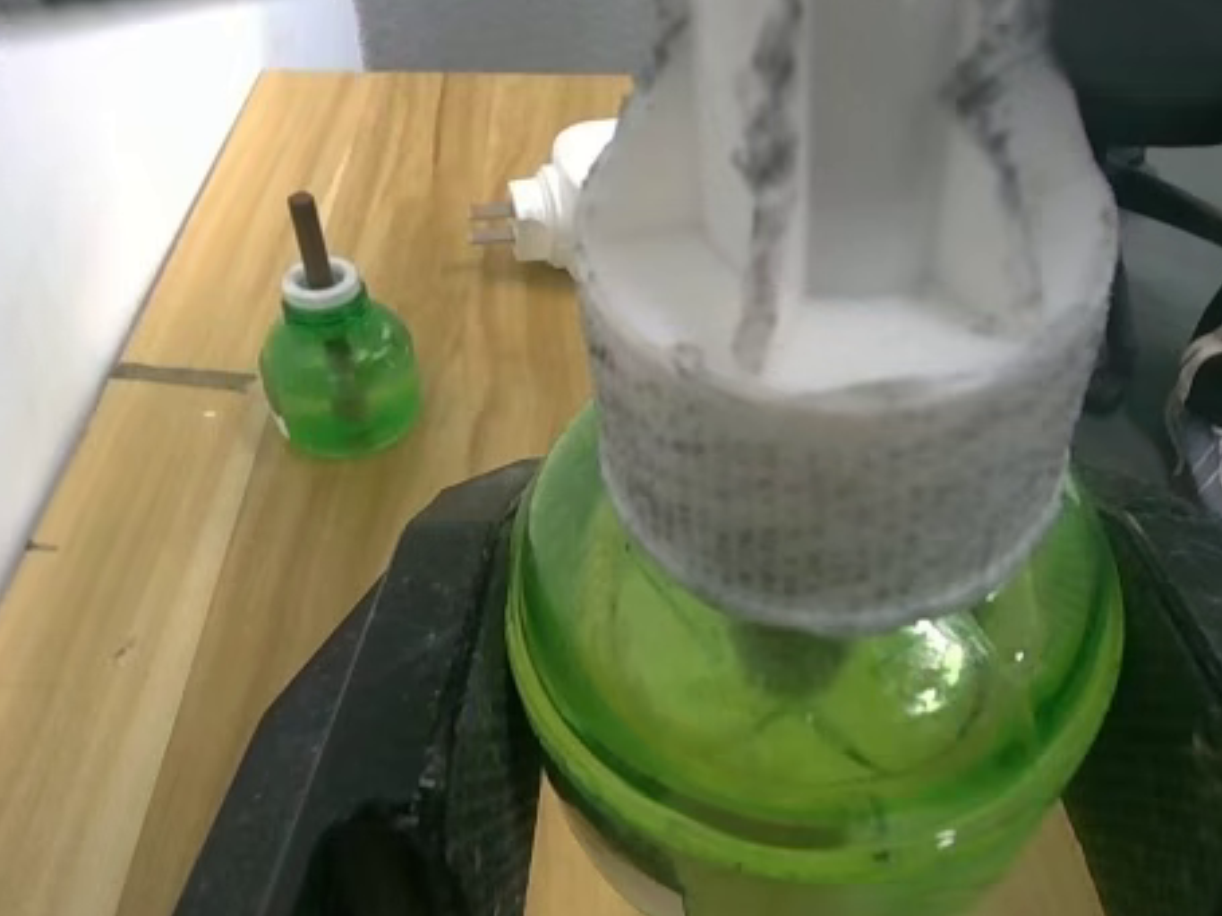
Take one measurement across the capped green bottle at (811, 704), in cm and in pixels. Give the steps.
Real size: about 3.7 cm
Edge pixels: (512, 661), (1092, 746)
Size in the image = sqrt((1092 - 512)^2 + (746 - 661)^2) = 586 px
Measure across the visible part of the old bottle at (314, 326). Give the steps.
Real size: about 3.5 cm
Edge pixels: (269, 335), (393, 312)
Size in the image = sqrt((393 - 269)^2 + (335 - 312)^2) = 126 px
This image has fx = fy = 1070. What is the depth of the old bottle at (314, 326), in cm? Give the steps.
Depth = focal length * real size / size in the image = 1070 * 3.5 / 126 = 29.7 cm
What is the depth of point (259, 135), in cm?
46.7
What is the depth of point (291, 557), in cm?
31.0
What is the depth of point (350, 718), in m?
0.062
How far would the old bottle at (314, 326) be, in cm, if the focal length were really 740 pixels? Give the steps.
Depth = focal length * real size / size in the image = 740 * 3.5 / 126 = 20.6 cm
